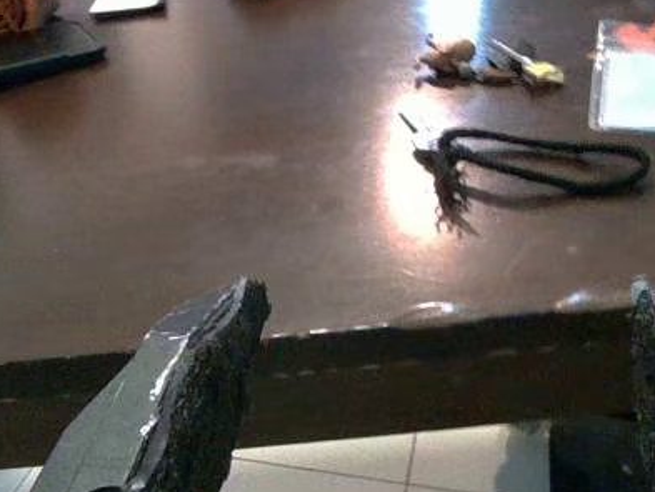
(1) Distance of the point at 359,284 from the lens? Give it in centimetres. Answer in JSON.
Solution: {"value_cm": 25.4}
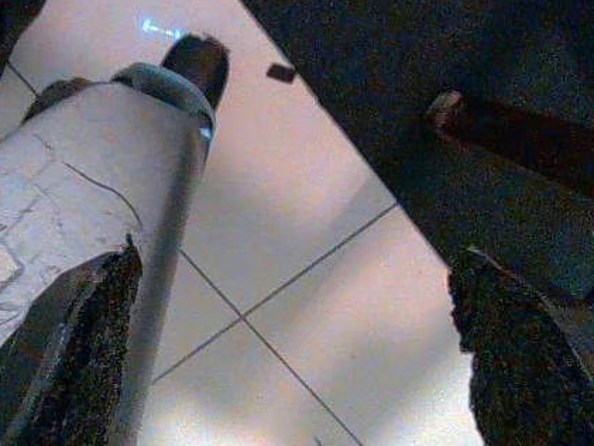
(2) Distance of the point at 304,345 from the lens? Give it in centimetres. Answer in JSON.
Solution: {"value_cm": 71.4}
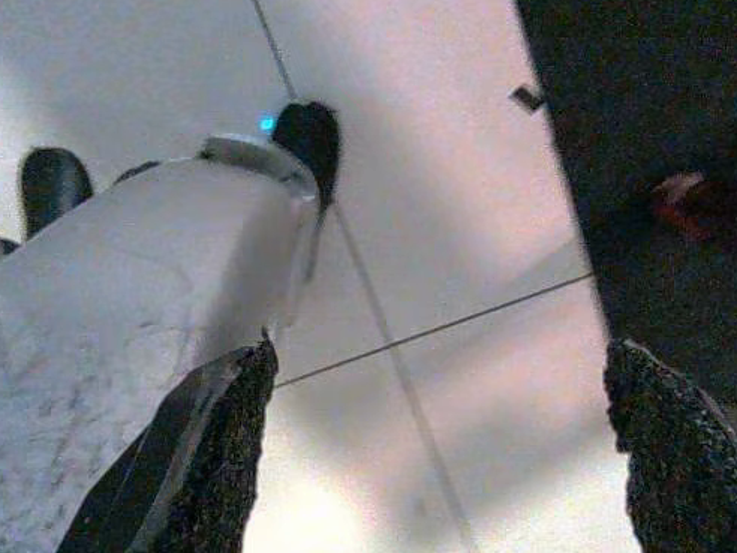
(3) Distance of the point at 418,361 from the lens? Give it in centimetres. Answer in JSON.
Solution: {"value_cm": 68.3}
